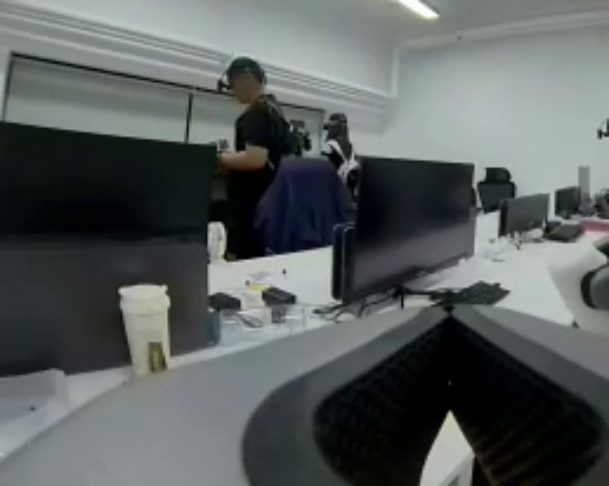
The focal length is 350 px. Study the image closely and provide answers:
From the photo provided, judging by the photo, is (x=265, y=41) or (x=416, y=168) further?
(x=265, y=41)

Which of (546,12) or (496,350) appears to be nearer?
(496,350)

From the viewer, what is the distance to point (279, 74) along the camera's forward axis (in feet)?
11.906

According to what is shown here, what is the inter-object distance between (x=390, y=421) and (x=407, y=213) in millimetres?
963

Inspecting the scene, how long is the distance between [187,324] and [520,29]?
3991 millimetres

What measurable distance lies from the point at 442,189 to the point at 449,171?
0.244 ft

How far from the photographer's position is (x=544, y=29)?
2.622 m

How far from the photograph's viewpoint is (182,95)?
12.414ft

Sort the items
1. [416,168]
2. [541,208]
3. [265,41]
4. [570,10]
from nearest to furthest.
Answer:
1. [416,168]
2. [541,208]
3. [570,10]
4. [265,41]

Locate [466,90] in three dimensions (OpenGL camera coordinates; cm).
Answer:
(190.1, 181.0, -372.1)

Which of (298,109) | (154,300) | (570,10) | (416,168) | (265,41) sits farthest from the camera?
(298,109)

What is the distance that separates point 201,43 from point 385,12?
2.778 m

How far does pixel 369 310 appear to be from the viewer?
3.694 ft

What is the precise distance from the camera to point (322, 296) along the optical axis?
48.50 inches

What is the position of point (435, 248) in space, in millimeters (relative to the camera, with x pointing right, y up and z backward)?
(423, -34, -1154)

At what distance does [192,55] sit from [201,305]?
10.056 ft

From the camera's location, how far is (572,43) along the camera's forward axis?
2575 millimetres

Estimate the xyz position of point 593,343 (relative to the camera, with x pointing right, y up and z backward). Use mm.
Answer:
(64, -29, -68)

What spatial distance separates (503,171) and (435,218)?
2.864 m

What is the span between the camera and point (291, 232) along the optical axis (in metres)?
1.809

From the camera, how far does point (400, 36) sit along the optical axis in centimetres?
447.8

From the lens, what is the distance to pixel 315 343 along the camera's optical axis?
9.3cm
